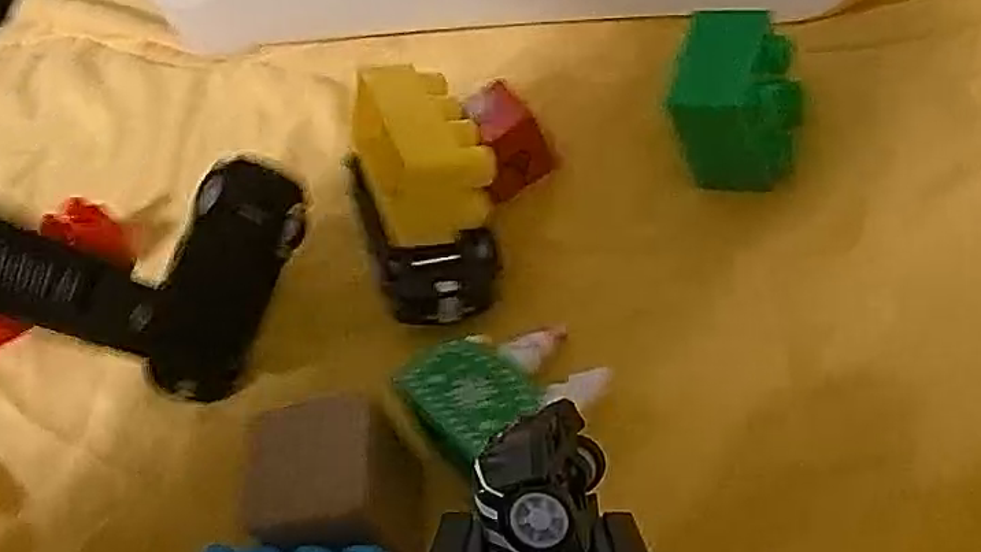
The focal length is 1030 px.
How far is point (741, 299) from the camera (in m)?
0.22
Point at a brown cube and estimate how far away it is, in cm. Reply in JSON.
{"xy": [329, 471], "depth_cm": 20.4}
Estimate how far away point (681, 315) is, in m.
0.23
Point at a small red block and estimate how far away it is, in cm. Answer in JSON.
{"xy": [504, 119], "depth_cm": 25.8}
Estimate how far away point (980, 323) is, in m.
0.20
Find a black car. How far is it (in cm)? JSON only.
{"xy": [436, 286], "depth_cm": 24.0}
